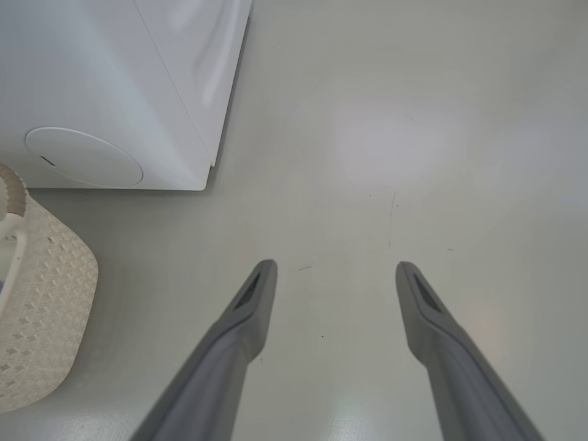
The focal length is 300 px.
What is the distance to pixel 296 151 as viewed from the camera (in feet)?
1.34

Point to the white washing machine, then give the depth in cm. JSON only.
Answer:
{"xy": [87, 74], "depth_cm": 23.0}

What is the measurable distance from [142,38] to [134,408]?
1.054 feet

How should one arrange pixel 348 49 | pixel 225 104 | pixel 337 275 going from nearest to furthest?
pixel 337 275 < pixel 225 104 < pixel 348 49

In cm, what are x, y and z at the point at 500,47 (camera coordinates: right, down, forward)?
(35.7, -30.2, 47.7)

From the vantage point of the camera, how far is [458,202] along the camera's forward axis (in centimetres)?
34.5

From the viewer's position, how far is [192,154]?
34.2cm

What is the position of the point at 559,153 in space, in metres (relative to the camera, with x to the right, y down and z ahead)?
(0.359, -0.091, 0.363)

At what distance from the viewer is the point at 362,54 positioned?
49.3cm

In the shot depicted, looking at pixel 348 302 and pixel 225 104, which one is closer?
pixel 348 302

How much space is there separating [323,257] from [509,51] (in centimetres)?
49.3

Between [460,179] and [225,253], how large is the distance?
302 millimetres

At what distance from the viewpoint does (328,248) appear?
337mm

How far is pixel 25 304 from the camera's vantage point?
0.823ft

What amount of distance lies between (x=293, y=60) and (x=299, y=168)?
22.2 centimetres

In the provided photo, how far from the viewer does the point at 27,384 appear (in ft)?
0.84

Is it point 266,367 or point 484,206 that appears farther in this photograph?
point 484,206

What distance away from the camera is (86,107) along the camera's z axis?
0.26 meters
